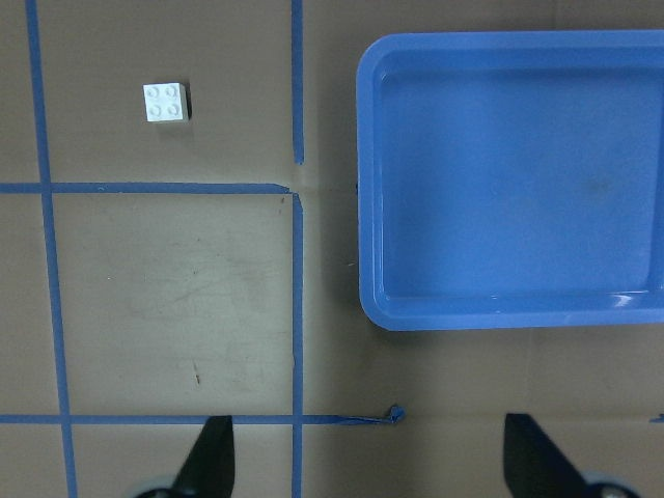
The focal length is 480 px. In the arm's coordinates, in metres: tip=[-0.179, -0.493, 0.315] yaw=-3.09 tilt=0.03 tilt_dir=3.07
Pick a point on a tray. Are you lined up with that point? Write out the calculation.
Tray: at (510, 189)
Spot straight below the gripper: (338, 271)
Error right in the image ~ 0.168 m
Error up in the image ~ 0.077 m
Image right, in the arm's axes = (cos(yaw), sin(yaw)) = (cos(-3.09), sin(-3.09)) = (-0.999, -0.052)
Image up, in the arm's axes = (-sin(yaw), cos(yaw)) = (0.052, -0.999)
Move = error right * image right + error up * image up = 0.168 * (-0.999, -0.052) + 0.077 * (0.052, -0.999) = (-0.164, -0.086) m
New position = tip + move = (-0.179, -0.493) + (-0.164, -0.086) = (-0.343, -0.579) m
Length of the move = sqrt((-0.164)**2 + (-0.086)**2) = 0.185 m
Lined up (within 0.02 m)? 0.185 >= 0.02, so no
